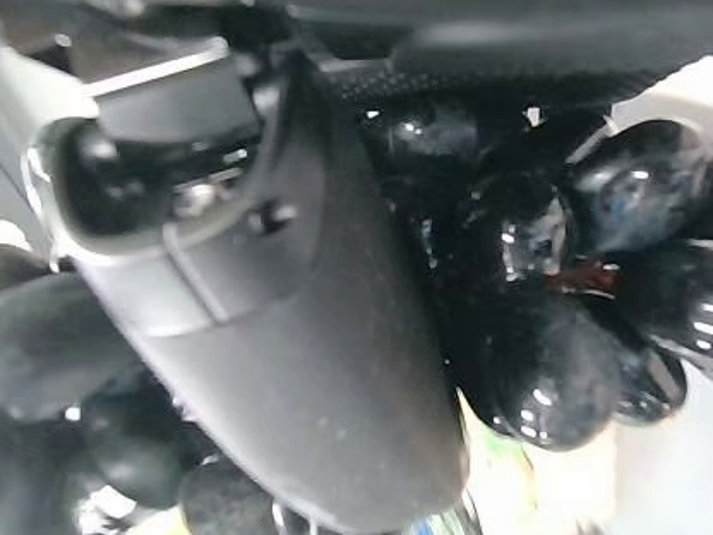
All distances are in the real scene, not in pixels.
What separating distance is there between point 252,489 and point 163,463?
18 millimetres

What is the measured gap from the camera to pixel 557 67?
0.060m

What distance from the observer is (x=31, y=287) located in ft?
0.288

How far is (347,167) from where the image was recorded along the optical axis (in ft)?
0.207

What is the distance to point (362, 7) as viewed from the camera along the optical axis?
0.049 m

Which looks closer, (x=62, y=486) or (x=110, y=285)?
(x=110, y=285)

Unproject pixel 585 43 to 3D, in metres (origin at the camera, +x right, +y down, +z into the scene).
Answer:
(0.025, -0.024, 0.053)

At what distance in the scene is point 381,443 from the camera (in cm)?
7.7

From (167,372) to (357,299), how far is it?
2.4 cm

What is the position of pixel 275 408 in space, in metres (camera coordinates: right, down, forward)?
(-0.010, 0.018, 0.068)

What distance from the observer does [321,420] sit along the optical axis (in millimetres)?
71

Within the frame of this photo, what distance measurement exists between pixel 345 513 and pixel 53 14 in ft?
0.249

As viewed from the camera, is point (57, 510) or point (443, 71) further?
point (57, 510)

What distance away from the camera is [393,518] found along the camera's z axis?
3.44 inches

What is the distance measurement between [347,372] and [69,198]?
0.037 meters

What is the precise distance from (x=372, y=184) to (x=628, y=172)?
3.8cm

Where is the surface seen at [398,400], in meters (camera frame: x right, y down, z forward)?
(0.006, 0.019, 0.075)

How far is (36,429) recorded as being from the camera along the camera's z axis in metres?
0.098

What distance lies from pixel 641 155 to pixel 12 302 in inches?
3.79

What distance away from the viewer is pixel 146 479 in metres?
0.105

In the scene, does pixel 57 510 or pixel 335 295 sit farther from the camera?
pixel 57 510
